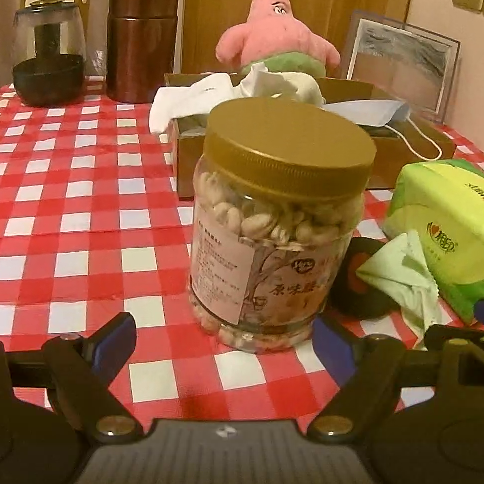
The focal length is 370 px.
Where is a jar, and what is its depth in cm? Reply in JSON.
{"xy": [283, 170], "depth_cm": 16.0}
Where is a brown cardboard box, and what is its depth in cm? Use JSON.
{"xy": [186, 133], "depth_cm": 33.5}
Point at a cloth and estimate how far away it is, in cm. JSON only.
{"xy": [50, 222], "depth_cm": 31.1}
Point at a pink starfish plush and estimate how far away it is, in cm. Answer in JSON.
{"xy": [272, 36], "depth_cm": 53.8}
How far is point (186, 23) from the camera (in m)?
0.62
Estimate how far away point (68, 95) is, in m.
0.53
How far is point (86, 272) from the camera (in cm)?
27.1
